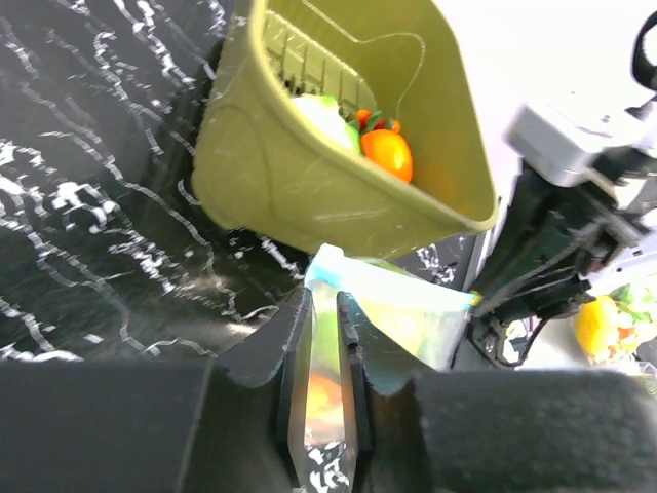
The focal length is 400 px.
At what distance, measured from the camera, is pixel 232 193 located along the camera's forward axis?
33.5 centimetres

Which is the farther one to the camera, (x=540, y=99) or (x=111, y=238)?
(x=111, y=238)

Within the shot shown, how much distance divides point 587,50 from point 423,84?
0.325 meters

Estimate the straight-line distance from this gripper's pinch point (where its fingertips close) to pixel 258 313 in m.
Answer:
0.235

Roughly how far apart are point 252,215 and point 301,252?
0.100 metres

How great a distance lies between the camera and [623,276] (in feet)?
1.541

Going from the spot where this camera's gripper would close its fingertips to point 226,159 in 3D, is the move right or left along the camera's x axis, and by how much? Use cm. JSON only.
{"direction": "left", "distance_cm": 8.0}

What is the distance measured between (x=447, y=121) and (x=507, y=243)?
265 millimetres

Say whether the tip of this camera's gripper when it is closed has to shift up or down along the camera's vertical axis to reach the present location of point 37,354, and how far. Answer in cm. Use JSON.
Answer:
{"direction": "down", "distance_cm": 4.9}

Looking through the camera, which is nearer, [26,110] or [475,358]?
[26,110]

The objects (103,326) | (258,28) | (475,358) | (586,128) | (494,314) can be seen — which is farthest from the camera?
(494,314)

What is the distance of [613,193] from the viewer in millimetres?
211

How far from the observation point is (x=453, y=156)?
45.9cm

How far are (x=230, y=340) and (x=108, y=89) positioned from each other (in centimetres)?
25.7

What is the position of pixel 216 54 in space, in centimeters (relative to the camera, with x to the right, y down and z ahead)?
(-13.7, -23.5, 47.8)

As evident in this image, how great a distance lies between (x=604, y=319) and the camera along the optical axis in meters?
0.735

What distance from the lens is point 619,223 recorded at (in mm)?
217

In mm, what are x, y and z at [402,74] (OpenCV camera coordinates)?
(106, -255, 577)

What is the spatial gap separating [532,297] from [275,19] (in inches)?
20.33

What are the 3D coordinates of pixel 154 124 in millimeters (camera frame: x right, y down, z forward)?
(-169, -121, 384)

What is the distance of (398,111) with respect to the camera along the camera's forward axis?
0.576m

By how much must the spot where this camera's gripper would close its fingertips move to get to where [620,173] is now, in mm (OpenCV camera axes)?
(135, -55, 32)

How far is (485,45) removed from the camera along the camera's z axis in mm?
693

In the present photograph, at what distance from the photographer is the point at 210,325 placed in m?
0.338

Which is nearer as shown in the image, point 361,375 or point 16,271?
point 361,375

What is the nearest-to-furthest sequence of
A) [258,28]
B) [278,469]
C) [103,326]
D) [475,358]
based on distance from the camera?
[278,469]
[258,28]
[103,326]
[475,358]

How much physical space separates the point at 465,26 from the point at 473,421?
798 mm
